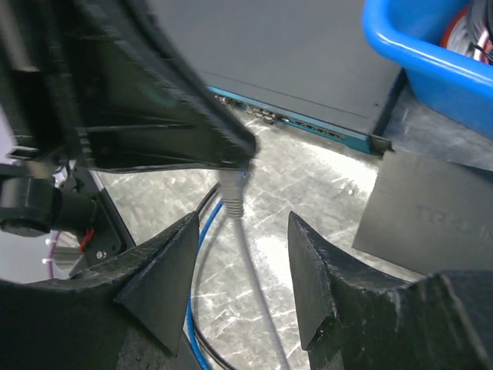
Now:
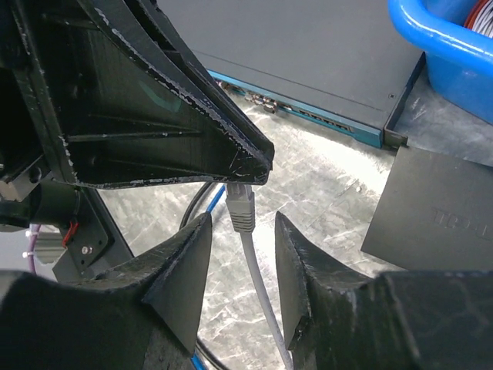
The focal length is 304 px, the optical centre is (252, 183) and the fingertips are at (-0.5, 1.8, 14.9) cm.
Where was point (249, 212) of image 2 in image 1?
[238, 198]
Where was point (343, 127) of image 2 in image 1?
[335, 135]
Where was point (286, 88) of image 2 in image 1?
[282, 101]
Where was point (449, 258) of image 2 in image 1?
[434, 252]
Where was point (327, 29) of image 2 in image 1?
[318, 49]
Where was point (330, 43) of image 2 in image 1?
[321, 60]
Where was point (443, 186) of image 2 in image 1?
[426, 186]
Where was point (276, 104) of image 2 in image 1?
[274, 116]
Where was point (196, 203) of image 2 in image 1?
[201, 209]
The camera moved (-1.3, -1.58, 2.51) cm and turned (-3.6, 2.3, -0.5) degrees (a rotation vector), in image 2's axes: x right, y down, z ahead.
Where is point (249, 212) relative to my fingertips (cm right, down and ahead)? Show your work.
In image 1: (238, 198)
Lens distortion: small
With the camera's turn undone = (238, 198) rotated by (3.6, -2.3, 0.5) degrees = (226, 179)
Disparity in y = 179 − 212 = -33 px
Pixels from centre = 179 − 183 = -4 px
Depth = (focal length × move down − pixels from centre × move ahead) / disparity = (304 × (-1.58) − (-4) × 2.51) / (-33) = (-480.32 − (-10.04)) / (-33) = -470.28 / (-33) = 14.3 cm
Right of the camera = (x − centre x) × depth / focal length = (249 − 252) × 14.3 / 304 = -0.1 cm
Down from the camera = (y − centre y) × depth / focal length = (212 − 183) × 14.3 / 304 = 1.4 cm
From the fingertips = (right, down, depth) − fingertips = (-0.1, 1.4, 14.3) − (-0.5, 1.8, 14.9) = (0.4, -0.4, -0.6) cm
Is that point where the fingertips would close? yes
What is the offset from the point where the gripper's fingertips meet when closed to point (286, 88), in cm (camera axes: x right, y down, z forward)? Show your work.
In image 1: (282, 101)
Lens distortion: small
With the camera's turn undone = (282, 101) rotated by (3.6, -2.3, 0.5) degrees = (271, 81)
Disparity in x = 271 − 286 = -15 px
Pixels from centre = 271 − 252 = 19 px
Depth = (focal length × move right − pixels from centre × move ahead) / disparity = (304 × (-1.3) − 19 × 2.51) / (-15) = (-395.2 − 47.69) / (-15) = -442.89 / (-15) = 29.5 cm
Right of the camera = (x − centre x) × depth / focal length = (286 − 252) × 29.5 / 304 = 3.3 cm
Down from the camera = (y − centre y) × depth / focal length = (88 − 183) × 29.5 / 304 = -9.2 cm
From the fingertips = (right, down, depth) − fingertips = (3.3, -9.2, 29.5) − (-0.5, 1.8, 14.9) = (3.8, -11.0, 14.6) cm
Is that point where the fingertips would close? no
